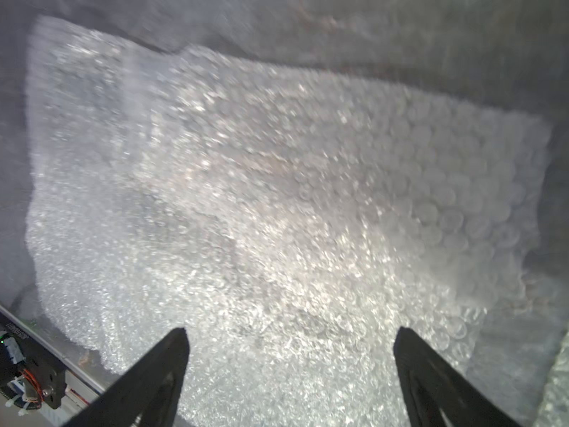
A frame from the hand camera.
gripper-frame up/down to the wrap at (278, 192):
23 millimetres up.
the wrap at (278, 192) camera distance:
163 millimetres.
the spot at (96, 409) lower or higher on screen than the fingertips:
Lower.
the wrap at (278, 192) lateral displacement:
8 millimetres left.
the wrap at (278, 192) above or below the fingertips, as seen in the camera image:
Above.
